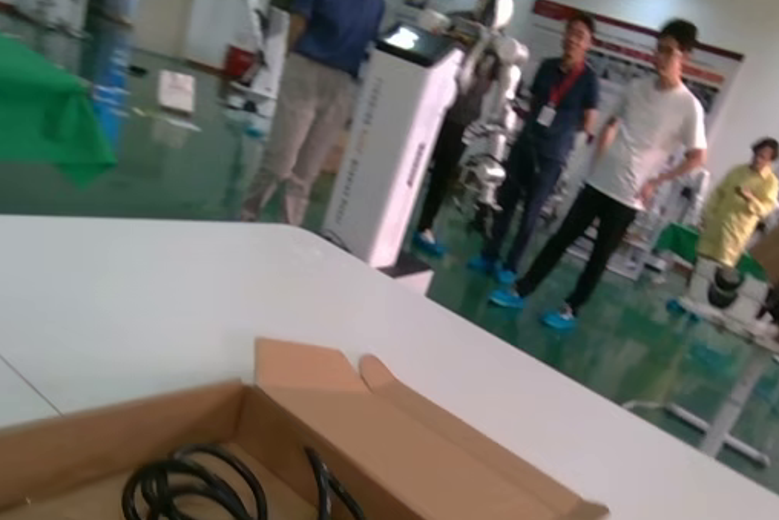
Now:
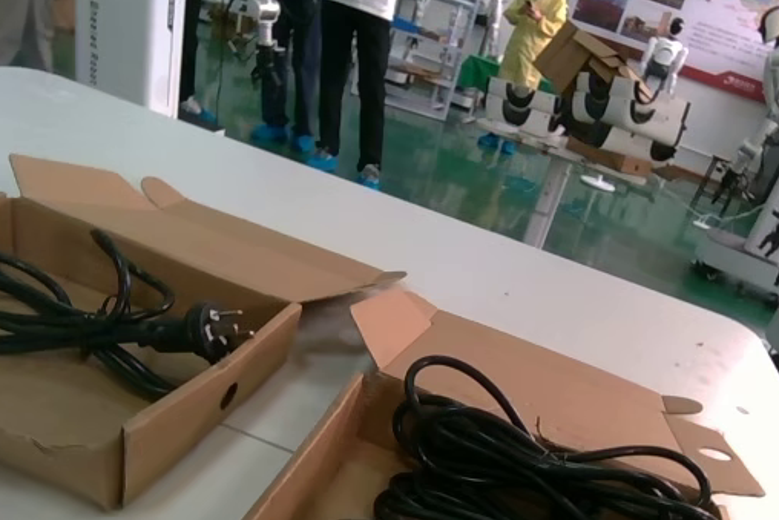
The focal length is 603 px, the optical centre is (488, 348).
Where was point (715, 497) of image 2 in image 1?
out of view
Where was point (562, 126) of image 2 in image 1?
[769, 314]
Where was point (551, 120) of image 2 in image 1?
[759, 308]
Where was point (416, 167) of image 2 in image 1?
[598, 319]
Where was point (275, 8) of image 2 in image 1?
[500, 174]
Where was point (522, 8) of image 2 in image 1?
[732, 189]
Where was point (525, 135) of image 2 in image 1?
[729, 321]
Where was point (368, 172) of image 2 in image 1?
[555, 323]
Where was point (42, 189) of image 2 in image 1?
[273, 374]
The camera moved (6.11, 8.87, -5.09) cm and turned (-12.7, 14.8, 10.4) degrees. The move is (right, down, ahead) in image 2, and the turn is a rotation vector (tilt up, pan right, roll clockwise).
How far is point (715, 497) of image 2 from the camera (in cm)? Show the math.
Match in image 1: out of view, so can't triangulate
Estimated depth ≈ 45.7 cm
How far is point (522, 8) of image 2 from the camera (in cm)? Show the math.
Match in image 1: (732, 189)
Lens distortion: small
Without the rotation = (732, 189) rotated by (12.7, -14.8, -10.4) degrees = (534, 20)
Shift in x = 534 - 522 = 12 px
Pixels from centre = 534 - 488 = 46 px
Depth = (focal length * move right - pixels from centre * move ahead) / shift = (603 * 6.11 - 46 * (-5.09)) / 12 = (3684.33 - (-234.14)) / 12 = 3918.47 / 12 = 326.5 cm
